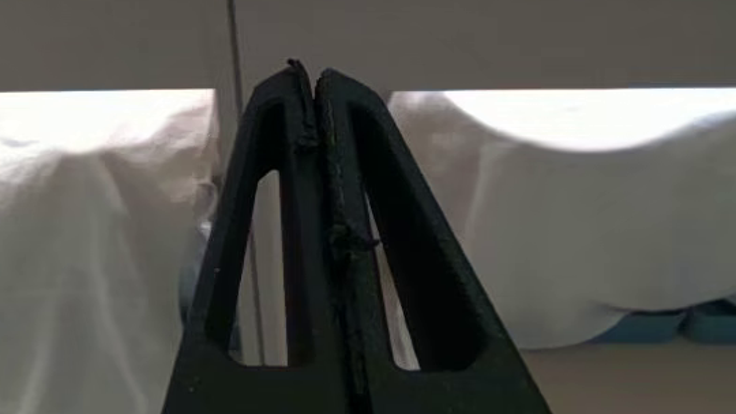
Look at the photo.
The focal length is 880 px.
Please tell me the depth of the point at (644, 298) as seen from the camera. 86.7 cm
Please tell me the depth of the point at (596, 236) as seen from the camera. 81.2 cm
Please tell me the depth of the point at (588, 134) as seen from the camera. 76.9 cm
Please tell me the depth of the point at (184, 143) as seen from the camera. 79.3 cm
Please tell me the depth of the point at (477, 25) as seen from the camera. 52.6 cm
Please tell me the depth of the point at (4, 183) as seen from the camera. 77.2 cm
